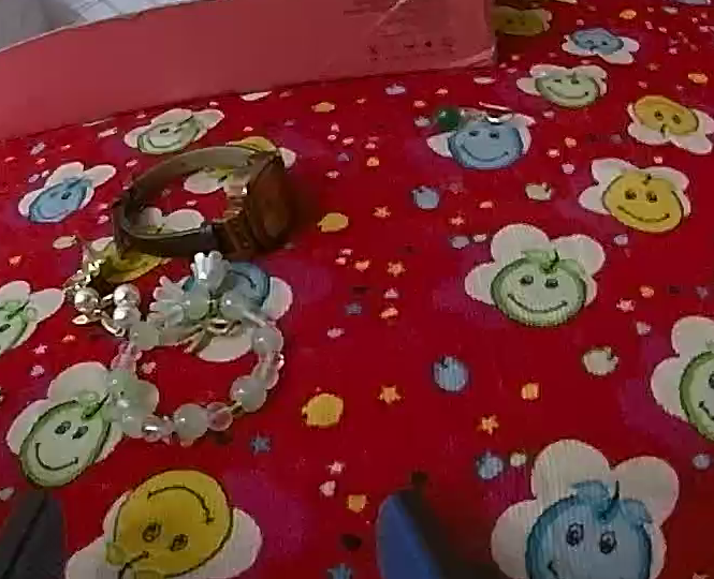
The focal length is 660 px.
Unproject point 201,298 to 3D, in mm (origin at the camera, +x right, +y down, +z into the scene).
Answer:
(-42, 2, 176)

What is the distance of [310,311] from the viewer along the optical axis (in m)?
0.174

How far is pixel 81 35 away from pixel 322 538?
0.227 m

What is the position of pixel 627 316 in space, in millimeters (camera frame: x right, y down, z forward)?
(70, 6, 160)

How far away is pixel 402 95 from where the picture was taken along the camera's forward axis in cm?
25.4

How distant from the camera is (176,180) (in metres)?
0.233

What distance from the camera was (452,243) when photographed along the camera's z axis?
18.7 centimetres

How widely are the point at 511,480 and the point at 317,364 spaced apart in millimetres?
56

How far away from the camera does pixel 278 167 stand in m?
0.198

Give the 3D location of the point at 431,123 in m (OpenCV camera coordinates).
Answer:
(0.029, -0.061, 0.237)

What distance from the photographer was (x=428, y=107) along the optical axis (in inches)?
9.65

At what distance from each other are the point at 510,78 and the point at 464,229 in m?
0.097

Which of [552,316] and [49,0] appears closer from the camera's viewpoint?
[552,316]

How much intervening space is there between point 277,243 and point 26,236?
0.104 metres

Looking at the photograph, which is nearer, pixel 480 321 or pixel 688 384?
pixel 688 384

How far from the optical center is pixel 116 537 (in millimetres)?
127

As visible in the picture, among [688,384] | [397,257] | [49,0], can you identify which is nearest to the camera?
[688,384]

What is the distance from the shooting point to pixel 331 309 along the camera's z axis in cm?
17.3

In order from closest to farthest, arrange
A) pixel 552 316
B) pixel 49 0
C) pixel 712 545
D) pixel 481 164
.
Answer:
pixel 712 545 < pixel 552 316 < pixel 481 164 < pixel 49 0

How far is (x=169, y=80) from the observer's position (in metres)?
0.267

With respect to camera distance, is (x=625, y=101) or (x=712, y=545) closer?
(x=712, y=545)

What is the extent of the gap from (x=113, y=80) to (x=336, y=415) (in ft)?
0.649

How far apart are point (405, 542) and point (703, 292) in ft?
0.372
